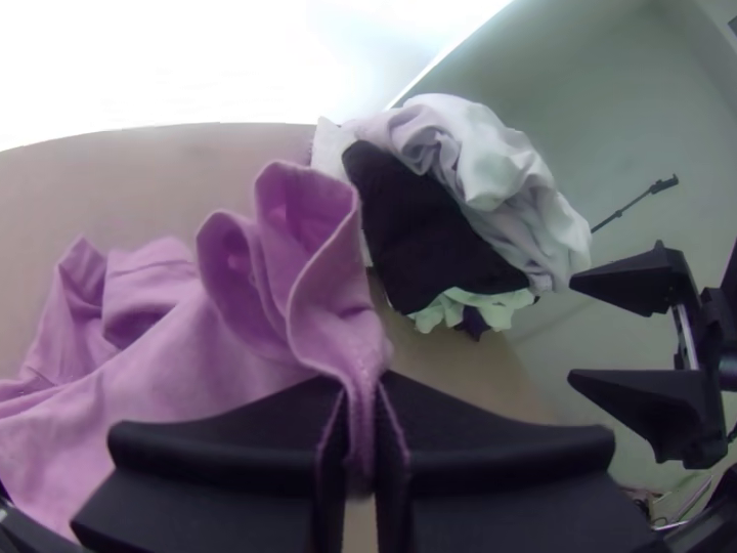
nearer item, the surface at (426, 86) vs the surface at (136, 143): surface at (136, 143)
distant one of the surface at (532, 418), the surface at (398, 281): surface at (532, 418)
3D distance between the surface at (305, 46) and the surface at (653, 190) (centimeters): 134
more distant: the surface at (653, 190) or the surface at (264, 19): surface at (653, 190)
